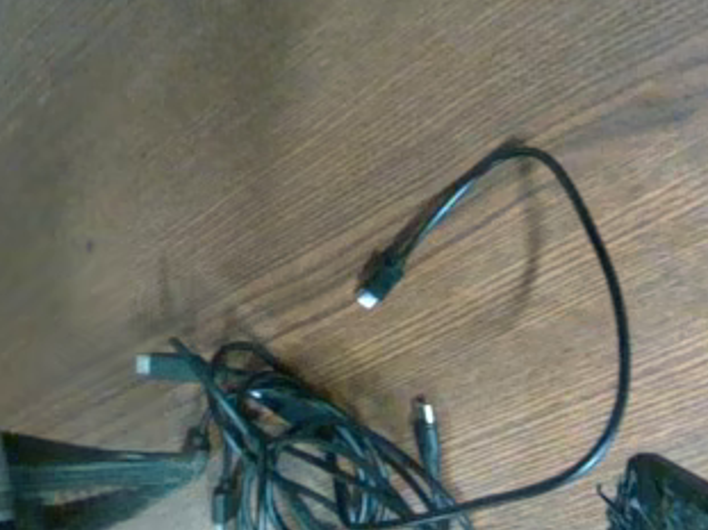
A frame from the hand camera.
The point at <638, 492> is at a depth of 4 inches.
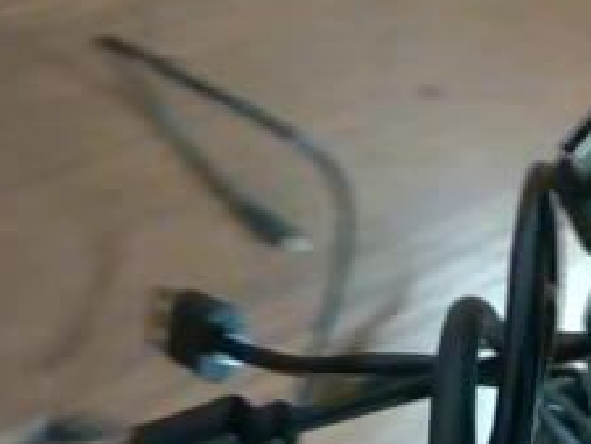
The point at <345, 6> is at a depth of 14 inches.
